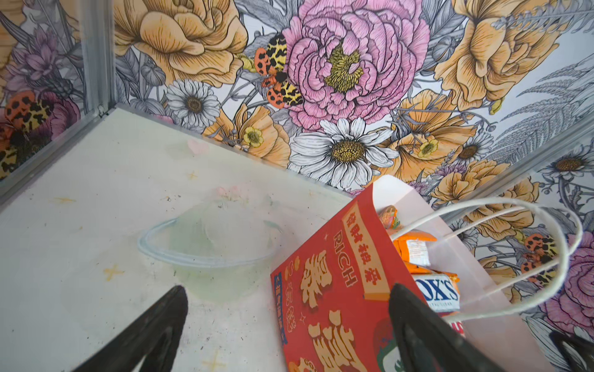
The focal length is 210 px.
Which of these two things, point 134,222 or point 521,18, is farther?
point 521,18

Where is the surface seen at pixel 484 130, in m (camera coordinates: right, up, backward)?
(0.582, 0.136, -0.622)

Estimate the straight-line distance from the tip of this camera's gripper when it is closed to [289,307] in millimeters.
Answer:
263

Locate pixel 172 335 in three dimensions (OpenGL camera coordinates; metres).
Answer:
(-0.047, -0.059, -0.085)

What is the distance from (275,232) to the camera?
0.48 m

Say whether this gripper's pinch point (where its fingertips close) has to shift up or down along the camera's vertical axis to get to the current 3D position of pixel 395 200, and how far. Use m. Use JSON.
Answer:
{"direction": "up", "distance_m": 0.022}

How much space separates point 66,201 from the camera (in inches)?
12.72

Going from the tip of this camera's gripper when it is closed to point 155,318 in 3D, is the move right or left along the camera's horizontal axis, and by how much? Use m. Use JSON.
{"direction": "left", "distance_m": 0.047}

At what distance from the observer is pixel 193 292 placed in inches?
12.87

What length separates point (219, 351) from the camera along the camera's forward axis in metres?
0.30

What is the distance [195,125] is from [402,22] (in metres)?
0.54

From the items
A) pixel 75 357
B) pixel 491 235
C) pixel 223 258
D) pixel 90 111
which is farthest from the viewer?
pixel 491 235

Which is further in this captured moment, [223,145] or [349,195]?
[349,195]

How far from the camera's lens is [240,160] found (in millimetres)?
576

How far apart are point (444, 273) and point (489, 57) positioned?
21.26 inches

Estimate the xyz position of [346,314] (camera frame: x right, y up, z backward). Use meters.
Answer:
(0.061, -0.134, -0.220)

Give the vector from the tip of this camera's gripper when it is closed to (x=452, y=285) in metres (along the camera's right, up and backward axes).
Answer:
(0.182, -0.060, -0.137)

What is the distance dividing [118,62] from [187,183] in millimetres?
300

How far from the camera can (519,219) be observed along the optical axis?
0.69 metres

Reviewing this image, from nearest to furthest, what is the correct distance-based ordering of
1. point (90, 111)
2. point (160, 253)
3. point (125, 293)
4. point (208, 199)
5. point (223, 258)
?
1. point (125, 293)
2. point (160, 253)
3. point (223, 258)
4. point (208, 199)
5. point (90, 111)

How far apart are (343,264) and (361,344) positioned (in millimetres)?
69

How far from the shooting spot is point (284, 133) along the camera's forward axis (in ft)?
1.96

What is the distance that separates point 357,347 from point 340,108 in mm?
488

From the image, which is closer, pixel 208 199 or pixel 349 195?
pixel 208 199

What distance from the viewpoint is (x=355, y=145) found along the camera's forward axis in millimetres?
635

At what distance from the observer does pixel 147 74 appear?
0.49 metres

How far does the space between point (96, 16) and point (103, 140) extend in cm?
21.5
